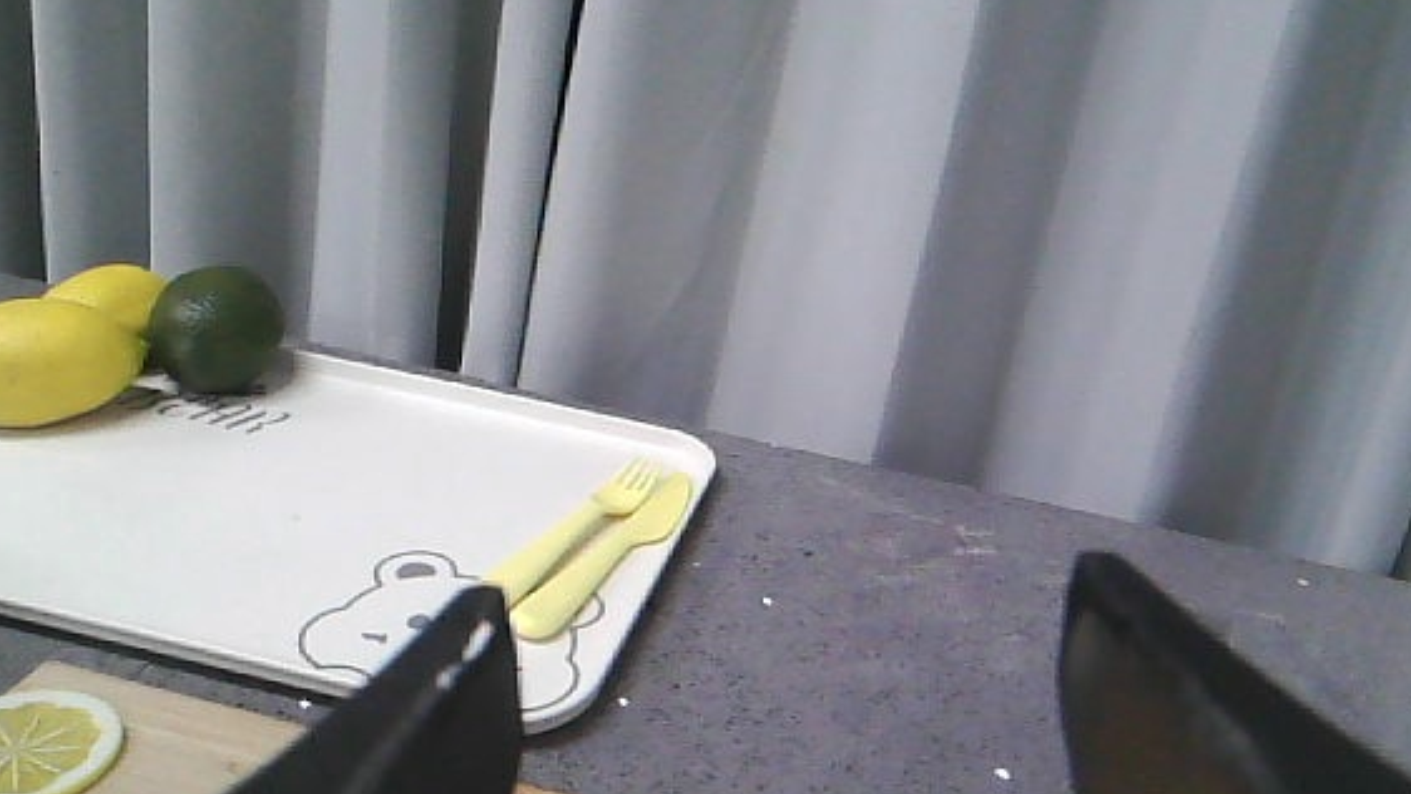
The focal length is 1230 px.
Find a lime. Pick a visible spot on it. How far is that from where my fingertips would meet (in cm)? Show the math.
Where the fingertips would meet: pixel (807, 662), depth ≈ 11.7 cm
Lime: pixel (217, 325), depth ≈ 64.8 cm
Ahead = object depth - fingertip depth = 64.8 - 11.7 = 53.1 cm
Right of the fingertips ≈ -29.4 cm
Down from the fingertips ≈ -3.1 cm
Straight-line distance = √(ahead² + right² + down²) = √(53.1² + (-29.4)² + (-3.1)²) = 60.8 cm
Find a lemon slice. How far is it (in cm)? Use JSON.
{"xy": [48, 742], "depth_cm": 40.4}
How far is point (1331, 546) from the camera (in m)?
0.71
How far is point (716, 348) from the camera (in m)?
0.77
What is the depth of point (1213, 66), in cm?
64.3
